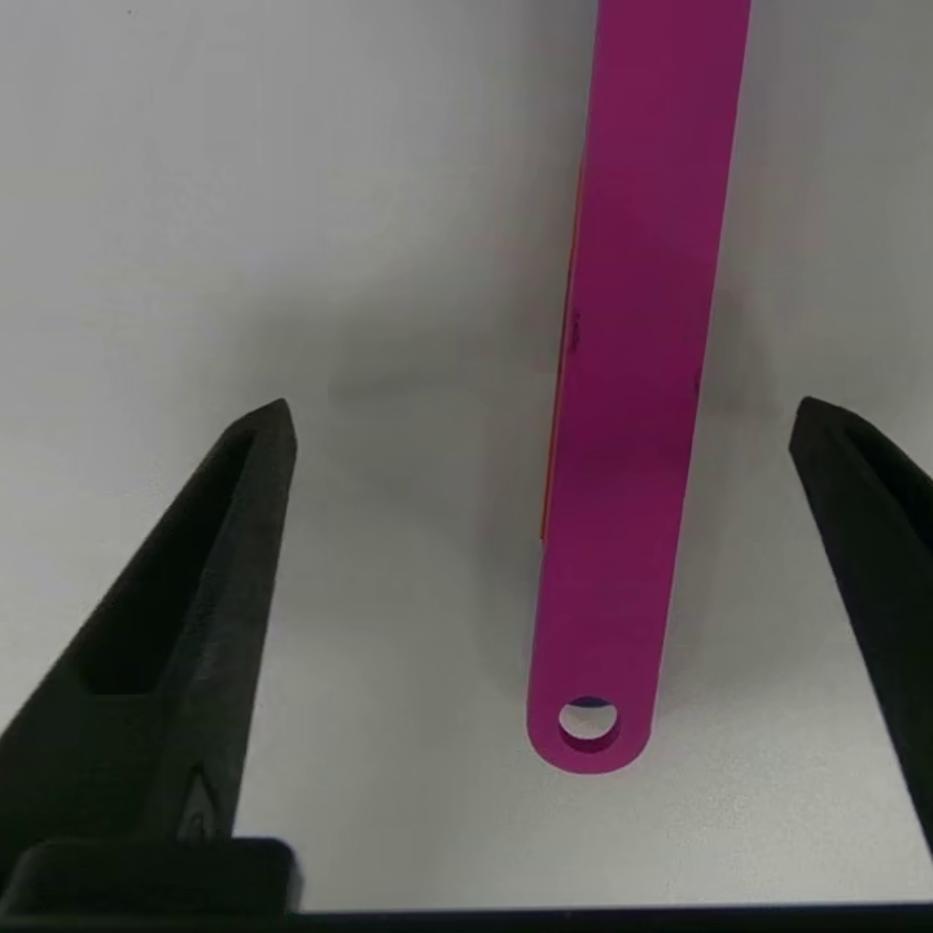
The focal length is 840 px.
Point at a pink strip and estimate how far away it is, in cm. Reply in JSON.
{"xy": [669, 40], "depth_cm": 10.9}
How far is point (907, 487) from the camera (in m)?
0.099
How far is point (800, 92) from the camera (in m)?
0.126
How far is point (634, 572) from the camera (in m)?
0.129
